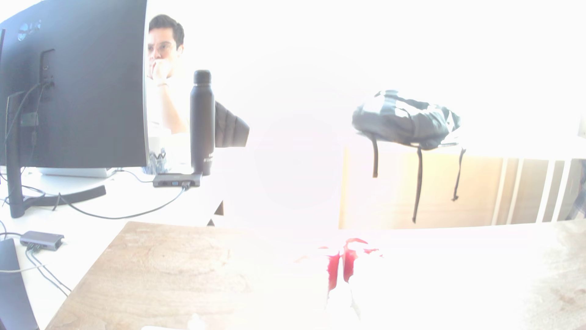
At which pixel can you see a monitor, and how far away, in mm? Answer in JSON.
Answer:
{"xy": [76, 82], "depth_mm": 616}

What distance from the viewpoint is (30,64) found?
57.5cm

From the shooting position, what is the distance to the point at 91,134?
0.65 metres

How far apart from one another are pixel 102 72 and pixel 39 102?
19.3cm

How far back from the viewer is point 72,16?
0.57m

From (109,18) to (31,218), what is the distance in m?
0.45

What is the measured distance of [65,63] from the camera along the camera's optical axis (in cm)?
59.8

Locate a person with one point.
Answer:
[164,76]

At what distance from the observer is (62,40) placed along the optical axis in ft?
1.91

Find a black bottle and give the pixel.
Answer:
(201, 123)

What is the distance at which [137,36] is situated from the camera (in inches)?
24.24

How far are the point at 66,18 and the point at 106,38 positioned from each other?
5.36 inches

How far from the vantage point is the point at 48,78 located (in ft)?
1.96

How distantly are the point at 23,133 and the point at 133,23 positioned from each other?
37.9 centimetres

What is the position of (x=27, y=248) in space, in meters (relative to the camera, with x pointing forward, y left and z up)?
(0.462, 0.498, -0.136)

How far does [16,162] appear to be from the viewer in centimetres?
57.3

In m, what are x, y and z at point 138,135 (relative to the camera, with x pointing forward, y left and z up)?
(0.673, 0.334, 0.074)

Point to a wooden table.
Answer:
(158, 269)
